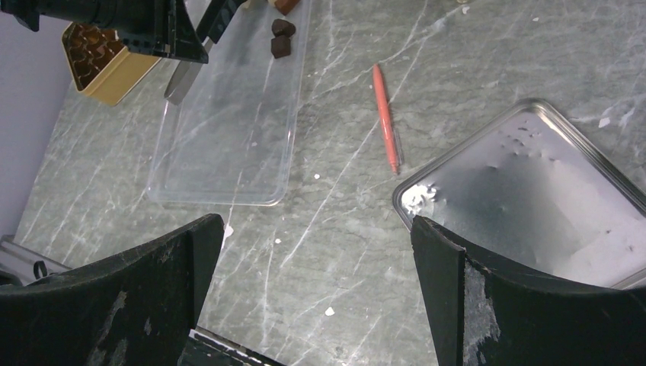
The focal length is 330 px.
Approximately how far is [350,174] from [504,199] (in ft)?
0.548

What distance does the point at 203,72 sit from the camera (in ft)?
1.768

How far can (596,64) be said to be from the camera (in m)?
0.324

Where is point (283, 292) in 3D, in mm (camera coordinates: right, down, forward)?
(-56, 134, 398)

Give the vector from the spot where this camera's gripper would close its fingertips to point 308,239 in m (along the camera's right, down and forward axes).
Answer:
(-0.020, 0.052, 0.251)

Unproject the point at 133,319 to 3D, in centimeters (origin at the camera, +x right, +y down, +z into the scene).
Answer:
(-4.9, 3.5, 8.2)

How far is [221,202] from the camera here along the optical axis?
465 mm

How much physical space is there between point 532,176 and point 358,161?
182mm

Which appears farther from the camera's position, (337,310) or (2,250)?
(2,250)

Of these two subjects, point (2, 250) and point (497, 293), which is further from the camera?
point (2, 250)

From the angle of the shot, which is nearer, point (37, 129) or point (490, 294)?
point (490, 294)

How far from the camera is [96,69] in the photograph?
1.893ft

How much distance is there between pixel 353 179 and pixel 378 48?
0.174 metres

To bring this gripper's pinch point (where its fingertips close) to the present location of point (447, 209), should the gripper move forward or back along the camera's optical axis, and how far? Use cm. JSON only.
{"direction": "forward", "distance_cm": 19.9}

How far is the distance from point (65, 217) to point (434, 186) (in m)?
0.642

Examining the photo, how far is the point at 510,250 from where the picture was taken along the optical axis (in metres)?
0.318

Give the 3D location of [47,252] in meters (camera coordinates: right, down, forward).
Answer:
(-0.512, 0.128, 0.594)

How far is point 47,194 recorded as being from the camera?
2.077 feet

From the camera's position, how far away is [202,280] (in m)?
0.126

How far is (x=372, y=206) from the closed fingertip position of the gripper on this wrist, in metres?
0.237

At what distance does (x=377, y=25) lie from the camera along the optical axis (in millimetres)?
431

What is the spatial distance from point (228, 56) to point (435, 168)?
37.1 cm

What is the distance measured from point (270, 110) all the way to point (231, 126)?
2.66 inches

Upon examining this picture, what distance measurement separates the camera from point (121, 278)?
0.256 feet

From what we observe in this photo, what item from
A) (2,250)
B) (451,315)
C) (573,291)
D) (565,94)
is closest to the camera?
(573,291)

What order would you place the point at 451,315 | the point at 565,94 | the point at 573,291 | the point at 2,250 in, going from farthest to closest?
the point at 2,250 → the point at 565,94 → the point at 451,315 → the point at 573,291

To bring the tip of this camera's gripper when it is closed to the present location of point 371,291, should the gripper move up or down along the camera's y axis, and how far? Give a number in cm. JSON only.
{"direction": "down", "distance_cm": 10.1}
